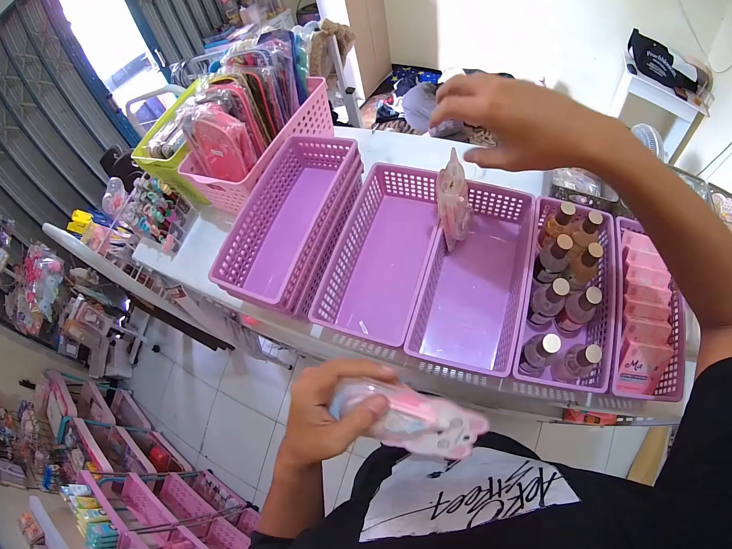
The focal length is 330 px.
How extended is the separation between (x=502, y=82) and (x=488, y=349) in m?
0.308

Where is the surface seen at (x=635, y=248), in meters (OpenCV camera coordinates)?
(0.356, -0.032, 0.326)

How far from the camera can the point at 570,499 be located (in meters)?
0.187

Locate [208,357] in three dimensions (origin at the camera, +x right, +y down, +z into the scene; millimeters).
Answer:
(-879, 454, 1613)

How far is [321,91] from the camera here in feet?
1.621

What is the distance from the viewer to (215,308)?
0.921 m

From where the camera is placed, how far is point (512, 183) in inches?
18.75

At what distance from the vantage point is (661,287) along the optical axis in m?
0.297

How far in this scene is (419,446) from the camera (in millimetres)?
282

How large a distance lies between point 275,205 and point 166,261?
282mm

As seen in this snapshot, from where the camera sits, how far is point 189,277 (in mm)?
524

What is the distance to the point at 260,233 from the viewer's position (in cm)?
45.0

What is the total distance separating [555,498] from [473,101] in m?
0.349

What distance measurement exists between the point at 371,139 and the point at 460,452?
53.1 cm

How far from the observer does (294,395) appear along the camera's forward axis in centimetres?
26.6

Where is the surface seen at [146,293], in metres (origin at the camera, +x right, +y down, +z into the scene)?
(-0.627, 0.059, 0.772)
